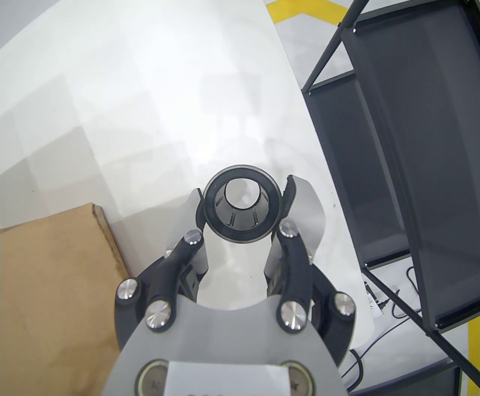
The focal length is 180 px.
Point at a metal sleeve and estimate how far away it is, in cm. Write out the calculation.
Position in the image: (243, 235)
Opposite edges: (218, 235), (266, 172)
Span in the image = √((266 − 218)² + (235 − 172)²) = 79 px
Physical span ≈ 5.2 cm
Distance = focal length × physical span / span in the image = 180 × 5.2 / 79 = 11.8 cm
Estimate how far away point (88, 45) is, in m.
0.204
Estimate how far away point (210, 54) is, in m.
0.197
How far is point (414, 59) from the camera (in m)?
0.356
